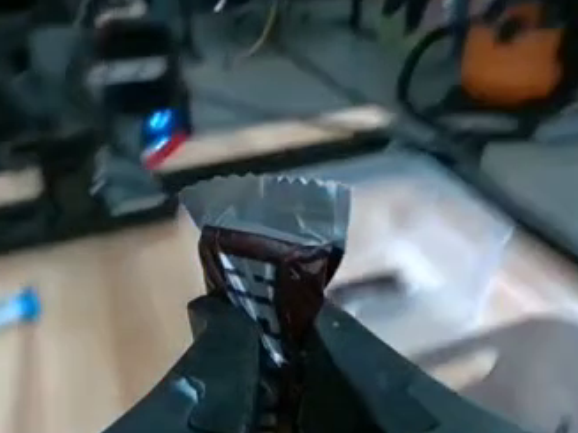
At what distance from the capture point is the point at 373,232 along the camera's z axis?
522 millimetres

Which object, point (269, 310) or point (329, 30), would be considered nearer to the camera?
point (269, 310)

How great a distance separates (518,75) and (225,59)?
1878 mm

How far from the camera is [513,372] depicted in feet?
1.018

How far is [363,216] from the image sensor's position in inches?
21.56

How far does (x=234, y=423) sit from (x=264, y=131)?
0.689 m

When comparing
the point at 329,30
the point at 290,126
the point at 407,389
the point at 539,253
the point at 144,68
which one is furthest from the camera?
the point at 329,30

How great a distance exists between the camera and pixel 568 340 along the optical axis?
0.300 m

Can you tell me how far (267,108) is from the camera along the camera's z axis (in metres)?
3.073

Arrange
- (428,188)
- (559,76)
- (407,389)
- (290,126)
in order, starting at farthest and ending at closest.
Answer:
(559,76)
(290,126)
(428,188)
(407,389)

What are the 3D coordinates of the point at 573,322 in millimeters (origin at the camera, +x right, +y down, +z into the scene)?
(139, 52, 296)

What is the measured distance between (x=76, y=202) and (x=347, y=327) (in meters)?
0.470

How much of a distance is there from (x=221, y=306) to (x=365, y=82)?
339.3 cm

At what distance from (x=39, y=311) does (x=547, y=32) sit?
9.252ft

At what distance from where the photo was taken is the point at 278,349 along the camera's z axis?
9.8 centimetres

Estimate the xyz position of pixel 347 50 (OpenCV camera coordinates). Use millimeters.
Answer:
(378, -1106, 3921)

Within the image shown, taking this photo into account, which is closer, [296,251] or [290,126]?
[296,251]

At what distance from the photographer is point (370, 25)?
13.501 feet

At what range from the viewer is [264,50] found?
4004mm

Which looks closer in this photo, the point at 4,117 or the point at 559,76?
the point at 4,117

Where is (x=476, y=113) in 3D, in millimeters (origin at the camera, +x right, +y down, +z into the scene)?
(905, -499, 2921)

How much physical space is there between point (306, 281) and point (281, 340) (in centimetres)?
1.1

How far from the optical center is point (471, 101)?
9.862 feet
